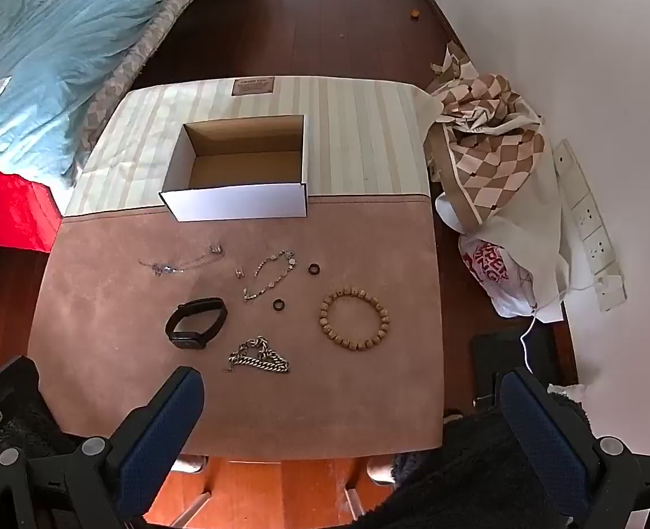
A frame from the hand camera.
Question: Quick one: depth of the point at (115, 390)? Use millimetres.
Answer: 360

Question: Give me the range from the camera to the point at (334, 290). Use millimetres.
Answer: 415

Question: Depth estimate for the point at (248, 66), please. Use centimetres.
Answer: 129.9

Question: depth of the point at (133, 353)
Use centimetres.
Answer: 38.0

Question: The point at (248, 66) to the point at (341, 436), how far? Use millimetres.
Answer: 1431

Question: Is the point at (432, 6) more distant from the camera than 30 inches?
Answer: Yes

